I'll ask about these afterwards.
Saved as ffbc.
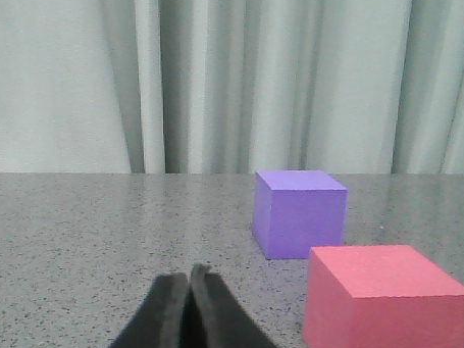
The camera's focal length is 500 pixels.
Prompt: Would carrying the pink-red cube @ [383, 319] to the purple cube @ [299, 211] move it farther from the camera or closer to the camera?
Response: Farther

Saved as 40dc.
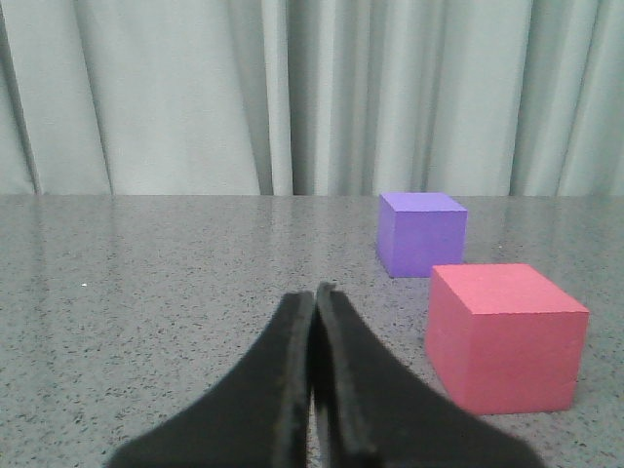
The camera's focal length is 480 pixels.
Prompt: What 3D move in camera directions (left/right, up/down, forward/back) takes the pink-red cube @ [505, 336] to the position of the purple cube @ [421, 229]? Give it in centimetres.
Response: Left: 0.4 cm / up: 4.7 cm / forward: 16.1 cm

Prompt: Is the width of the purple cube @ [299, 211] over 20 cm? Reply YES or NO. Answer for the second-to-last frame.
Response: NO

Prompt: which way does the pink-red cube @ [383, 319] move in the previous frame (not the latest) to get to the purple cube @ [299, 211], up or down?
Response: Up

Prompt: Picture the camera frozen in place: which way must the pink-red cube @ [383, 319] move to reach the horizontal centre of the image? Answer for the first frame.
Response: Left

